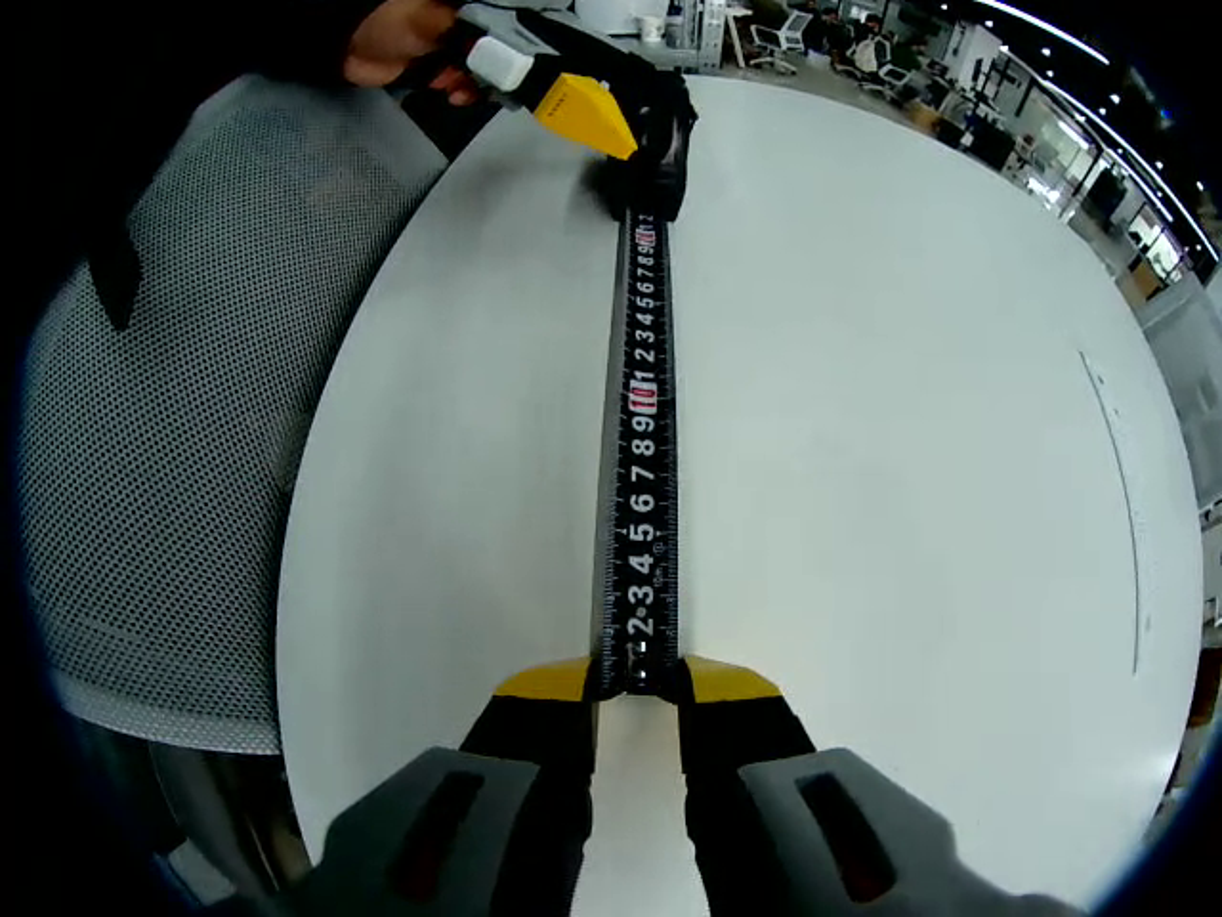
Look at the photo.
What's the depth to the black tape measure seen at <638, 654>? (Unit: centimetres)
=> Roughly 10.7 centimetres.
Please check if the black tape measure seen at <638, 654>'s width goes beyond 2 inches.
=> No.
